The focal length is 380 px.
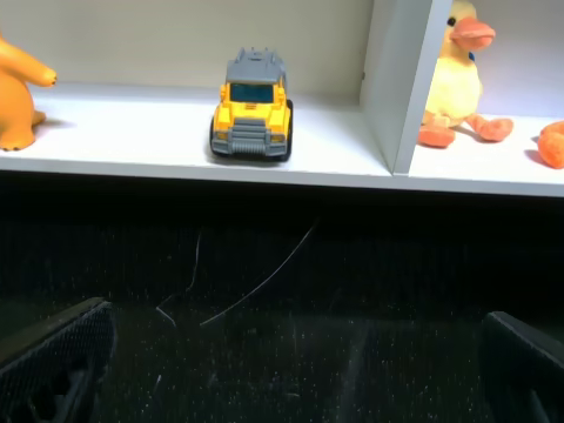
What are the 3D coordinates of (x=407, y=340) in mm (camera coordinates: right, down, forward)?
(91, 94, 277)

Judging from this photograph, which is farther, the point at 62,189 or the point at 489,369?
the point at 62,189

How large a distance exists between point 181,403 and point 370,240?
0.741ft

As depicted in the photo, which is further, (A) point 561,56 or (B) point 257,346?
(A) point 561,56

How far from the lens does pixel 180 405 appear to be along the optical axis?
227mm

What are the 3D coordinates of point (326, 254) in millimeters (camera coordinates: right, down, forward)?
(41, 40, 354)

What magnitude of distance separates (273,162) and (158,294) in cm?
13.9

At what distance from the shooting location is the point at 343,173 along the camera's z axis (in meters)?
0.294

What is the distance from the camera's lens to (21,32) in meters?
0.420

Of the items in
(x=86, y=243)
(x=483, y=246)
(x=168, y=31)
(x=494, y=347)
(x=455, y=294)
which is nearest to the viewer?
(x=494, y=347)

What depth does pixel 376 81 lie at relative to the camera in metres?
0.349

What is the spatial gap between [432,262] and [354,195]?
12.5 cm

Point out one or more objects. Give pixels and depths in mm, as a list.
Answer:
- white divider (397,82): 289 mm

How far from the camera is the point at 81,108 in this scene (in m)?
0.380

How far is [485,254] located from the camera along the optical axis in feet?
1.198

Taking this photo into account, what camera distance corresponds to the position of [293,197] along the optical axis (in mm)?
432

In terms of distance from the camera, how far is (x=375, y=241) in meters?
0.375

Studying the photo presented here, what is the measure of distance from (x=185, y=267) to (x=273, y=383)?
0.434ft
